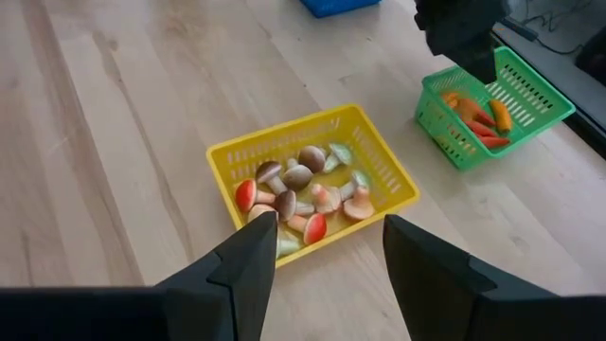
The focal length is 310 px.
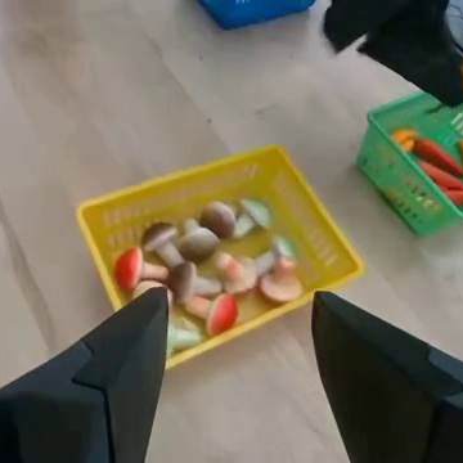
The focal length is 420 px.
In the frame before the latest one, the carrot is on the right.
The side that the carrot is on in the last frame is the right.
